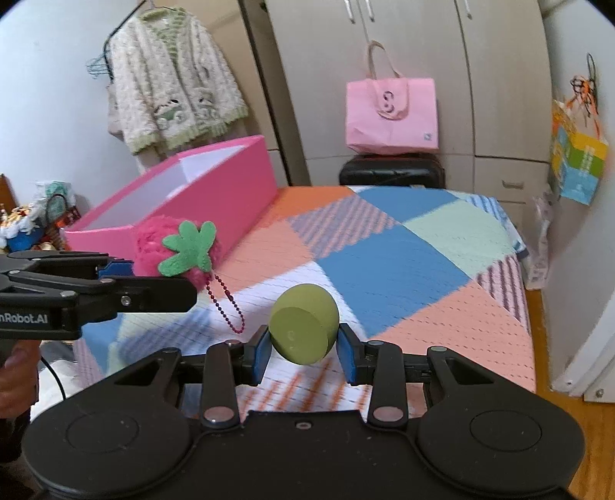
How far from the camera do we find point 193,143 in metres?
1.11

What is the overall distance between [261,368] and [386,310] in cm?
15.6

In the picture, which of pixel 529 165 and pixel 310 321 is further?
pixel 529 165

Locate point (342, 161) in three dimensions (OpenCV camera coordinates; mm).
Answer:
(161, -435, 1119)

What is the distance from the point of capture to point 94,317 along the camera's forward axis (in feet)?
0.33

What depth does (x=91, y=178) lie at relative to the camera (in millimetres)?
1189

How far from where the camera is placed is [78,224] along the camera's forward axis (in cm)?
32.4

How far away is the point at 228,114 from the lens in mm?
1093

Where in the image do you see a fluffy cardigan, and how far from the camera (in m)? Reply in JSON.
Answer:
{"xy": [173, 85], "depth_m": 0.873}

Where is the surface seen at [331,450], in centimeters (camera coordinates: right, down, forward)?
(0.5, 3.5, 4.7)

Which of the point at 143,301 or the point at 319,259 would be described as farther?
the point at 319,259

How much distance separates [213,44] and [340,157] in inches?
30.73

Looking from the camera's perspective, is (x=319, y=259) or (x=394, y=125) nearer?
(x=319, y=259)

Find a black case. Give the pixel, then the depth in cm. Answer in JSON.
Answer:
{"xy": [392, 173], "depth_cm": 86.1}

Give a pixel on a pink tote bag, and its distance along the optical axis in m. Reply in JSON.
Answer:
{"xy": [392, 115], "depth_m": 0.826}

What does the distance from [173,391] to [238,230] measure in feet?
1.09

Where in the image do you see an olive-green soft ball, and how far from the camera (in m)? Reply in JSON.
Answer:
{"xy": [304, 325], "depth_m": 0.133}

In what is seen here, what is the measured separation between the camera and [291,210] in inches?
16.93

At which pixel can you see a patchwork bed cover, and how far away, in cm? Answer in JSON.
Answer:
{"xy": [384, 262], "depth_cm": 28.9}

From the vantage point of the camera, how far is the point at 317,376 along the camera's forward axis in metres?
0.20

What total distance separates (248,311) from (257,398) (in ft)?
0.32

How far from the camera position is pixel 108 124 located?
3.860 ft
